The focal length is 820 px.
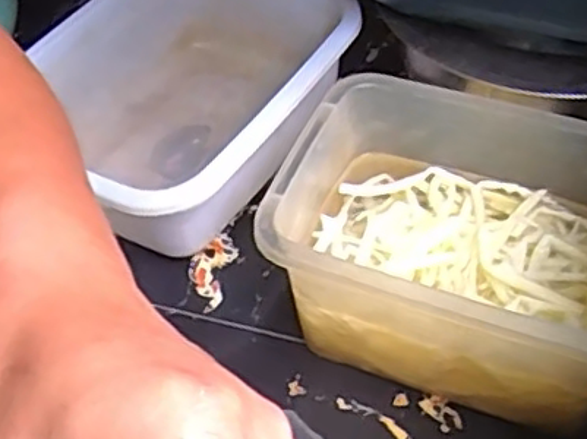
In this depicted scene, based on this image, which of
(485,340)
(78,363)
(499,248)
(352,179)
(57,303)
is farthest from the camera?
(352,179)

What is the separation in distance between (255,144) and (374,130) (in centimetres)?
13.0

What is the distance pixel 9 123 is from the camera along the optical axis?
11.46 inches

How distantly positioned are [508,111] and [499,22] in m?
0.07

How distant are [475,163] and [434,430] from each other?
201mm

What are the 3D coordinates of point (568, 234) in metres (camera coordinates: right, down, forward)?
(0.198, 0.011, 0.588)

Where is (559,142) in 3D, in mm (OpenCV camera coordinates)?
(183, -53, 560)

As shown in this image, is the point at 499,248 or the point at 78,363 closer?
the point at 78,363

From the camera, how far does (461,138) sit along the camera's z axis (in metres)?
0.61

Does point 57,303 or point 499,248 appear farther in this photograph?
point 499,248

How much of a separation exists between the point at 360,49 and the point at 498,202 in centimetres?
31.8

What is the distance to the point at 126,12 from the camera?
2.919ft

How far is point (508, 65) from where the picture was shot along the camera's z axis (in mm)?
615

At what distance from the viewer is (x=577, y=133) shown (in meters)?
0.55

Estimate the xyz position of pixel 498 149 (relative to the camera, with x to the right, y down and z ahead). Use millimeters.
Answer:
(151, -51, 599)

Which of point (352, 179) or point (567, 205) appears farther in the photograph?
point (352, 179)

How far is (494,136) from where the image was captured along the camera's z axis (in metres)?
0.59

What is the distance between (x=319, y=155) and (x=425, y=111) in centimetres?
8.7

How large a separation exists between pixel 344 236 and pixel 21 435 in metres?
0.46

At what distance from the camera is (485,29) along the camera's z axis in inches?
23.91

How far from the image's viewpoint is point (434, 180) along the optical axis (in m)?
0.64

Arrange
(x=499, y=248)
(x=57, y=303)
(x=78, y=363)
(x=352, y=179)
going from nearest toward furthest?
(x=78, y=363) < (x=57, y=303) < (x=499, y=248) < (x=352, y=179)

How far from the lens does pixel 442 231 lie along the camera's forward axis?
608 mm
